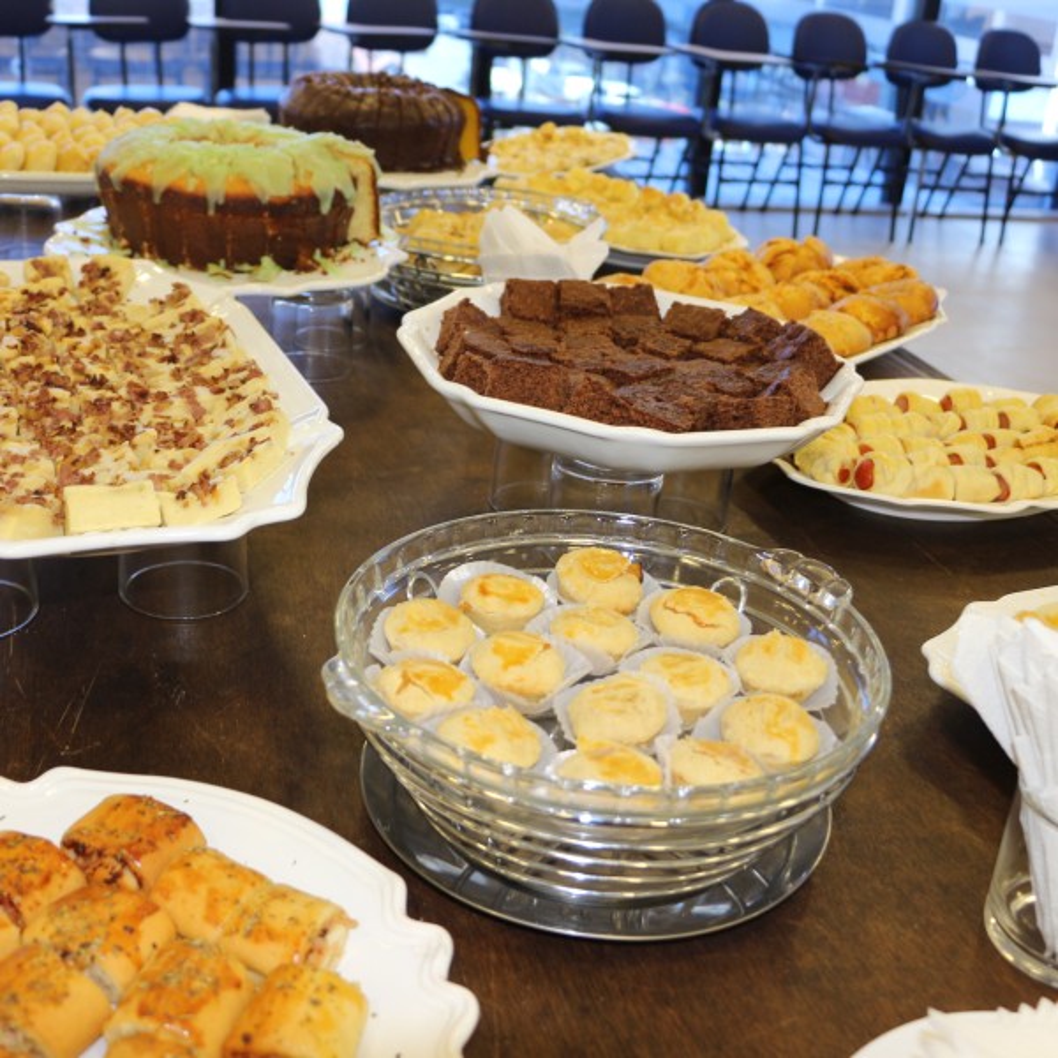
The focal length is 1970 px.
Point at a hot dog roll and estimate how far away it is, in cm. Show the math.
Position in the image: (104, 933)
Edge pixels: (27, 926), (171, 938)
Apparent size = sqrt((171 - 27)**2 + (938 - 926)**2) = 144 px
True size ~ 6.1 cm
Depth = focal length * true size / apparent size = 1970 * 6.1 / 144 = 83.5 cm
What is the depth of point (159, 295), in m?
1.444
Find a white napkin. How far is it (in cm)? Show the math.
Position in the image: (536, 249)
Edge pixels: (478, 244), (607, 254)
Apparent size = sqrt((607 - 478)**2 + (254 - 244)**2) = 129 px
True size ~ 10.4 cm
Depth = focal length * true size / apparent size = 1970 * 10.4 / 129 = 158.8 cm
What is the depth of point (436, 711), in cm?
93.9
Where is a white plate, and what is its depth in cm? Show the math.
Position in the image: (602, 434)
Edge pixels: (401, 342), (834, 424)
Apparent size = sqrt((834 - 401)**2 + (424 - 342)**2) = 441 px
True size ~ 27.0 cm
Depth = focal length * true size / apparent size = 1970 * 27.0 / 441 = 120.6 cm
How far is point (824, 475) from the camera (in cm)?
133.7
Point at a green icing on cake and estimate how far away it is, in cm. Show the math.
Position in the image: (235, 157)
Edge pixels: (101, 154), (372, 161)
Apparent size = sqrt((372 - 101)**2 + (161 - 154)**2) = 271 px
True size ~ 21.9 cm
Depth = focal length * true size / apparent size = 1970 * 21.9 / 271 = 159.2 cm
